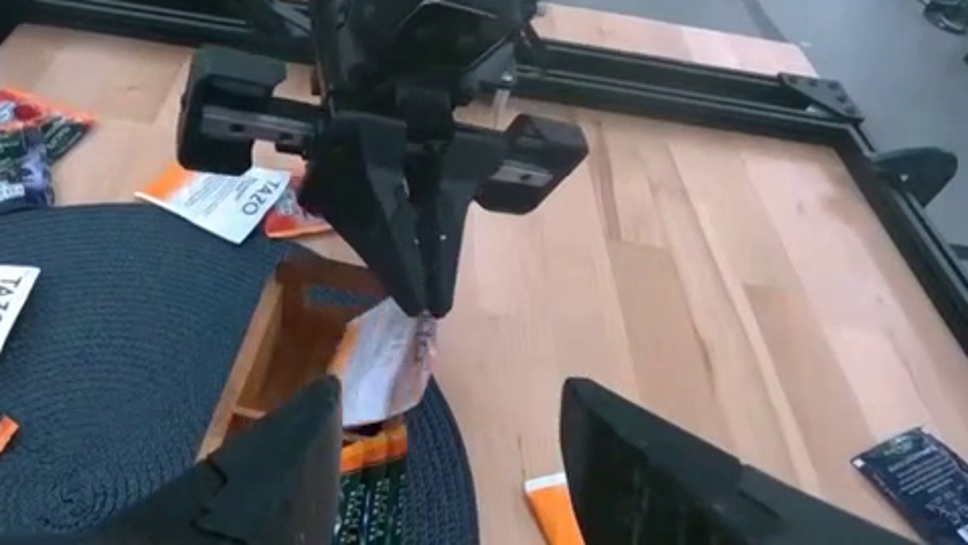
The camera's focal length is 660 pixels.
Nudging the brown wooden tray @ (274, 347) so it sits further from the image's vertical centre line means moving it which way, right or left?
left
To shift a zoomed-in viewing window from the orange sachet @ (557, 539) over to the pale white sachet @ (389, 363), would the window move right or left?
left
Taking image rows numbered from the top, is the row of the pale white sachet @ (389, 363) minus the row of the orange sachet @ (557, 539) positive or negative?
negative
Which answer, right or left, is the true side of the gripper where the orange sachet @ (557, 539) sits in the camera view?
right
